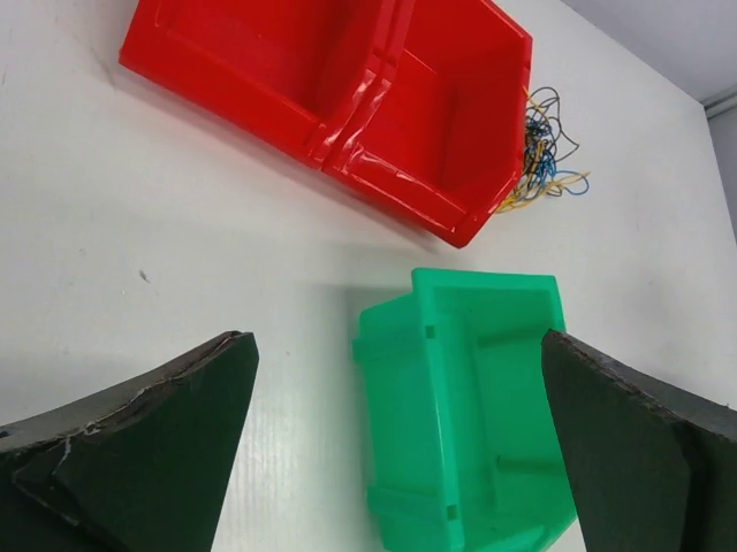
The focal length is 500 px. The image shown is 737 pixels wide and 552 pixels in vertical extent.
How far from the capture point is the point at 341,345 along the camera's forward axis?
0.316m

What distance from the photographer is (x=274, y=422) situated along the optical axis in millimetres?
280

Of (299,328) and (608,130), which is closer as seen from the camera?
(299,328)

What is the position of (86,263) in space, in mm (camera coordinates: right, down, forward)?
(-137, -6, 253)

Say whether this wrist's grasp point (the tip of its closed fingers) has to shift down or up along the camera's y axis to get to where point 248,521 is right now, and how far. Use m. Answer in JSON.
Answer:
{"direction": "down", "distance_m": 0.107}

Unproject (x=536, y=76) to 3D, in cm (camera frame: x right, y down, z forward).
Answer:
(18.1, -21.5, 52.7)

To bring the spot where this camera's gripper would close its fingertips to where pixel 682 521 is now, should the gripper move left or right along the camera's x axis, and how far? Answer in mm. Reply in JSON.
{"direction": "right", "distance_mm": 39}

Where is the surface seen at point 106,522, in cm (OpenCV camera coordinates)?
(-4.0, 3.8, 7.8)

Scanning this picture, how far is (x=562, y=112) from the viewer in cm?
53.8

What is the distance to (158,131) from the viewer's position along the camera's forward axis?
0.951 feet

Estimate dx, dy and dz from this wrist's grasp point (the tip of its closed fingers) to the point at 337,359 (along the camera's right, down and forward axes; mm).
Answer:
(-27, 32, 163)

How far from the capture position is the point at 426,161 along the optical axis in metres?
0.398

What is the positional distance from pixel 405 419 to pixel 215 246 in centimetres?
14.4

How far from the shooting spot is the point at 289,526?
10.65 inches

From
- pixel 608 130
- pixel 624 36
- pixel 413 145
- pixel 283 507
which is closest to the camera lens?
pixel 283 507

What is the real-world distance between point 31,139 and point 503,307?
0.931 ft

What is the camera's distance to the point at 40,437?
72 mm

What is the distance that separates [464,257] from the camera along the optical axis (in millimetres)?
395

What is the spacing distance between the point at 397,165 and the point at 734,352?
57.4 centimetres

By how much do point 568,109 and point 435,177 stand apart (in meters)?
0.248

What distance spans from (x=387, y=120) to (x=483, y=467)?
0.879 feet

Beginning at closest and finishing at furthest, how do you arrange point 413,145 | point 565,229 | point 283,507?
point 283,507
point 413,145
point 565,229

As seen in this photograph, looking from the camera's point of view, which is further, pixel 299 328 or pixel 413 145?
pixel 413 145

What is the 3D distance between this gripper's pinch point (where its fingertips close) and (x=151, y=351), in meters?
0.161

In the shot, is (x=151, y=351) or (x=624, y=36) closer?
(x=151, y=351)

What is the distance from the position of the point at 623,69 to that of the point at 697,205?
21.6cm

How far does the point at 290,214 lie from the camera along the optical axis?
1.054ft
